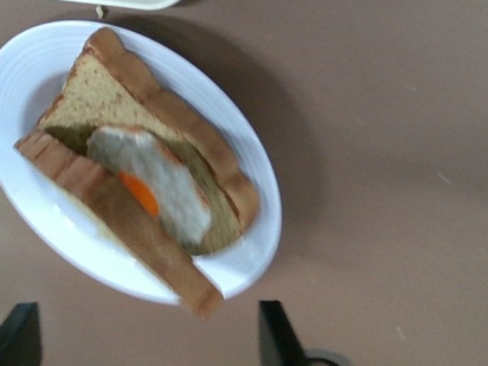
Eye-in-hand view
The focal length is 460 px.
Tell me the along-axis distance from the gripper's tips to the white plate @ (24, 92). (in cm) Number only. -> 15
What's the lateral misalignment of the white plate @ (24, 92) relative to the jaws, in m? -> left by 0.09
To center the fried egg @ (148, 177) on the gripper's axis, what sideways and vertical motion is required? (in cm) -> left by 1, up by 3
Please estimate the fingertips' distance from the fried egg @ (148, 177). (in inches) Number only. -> 4
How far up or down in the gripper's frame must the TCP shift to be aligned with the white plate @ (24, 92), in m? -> up by 0.08
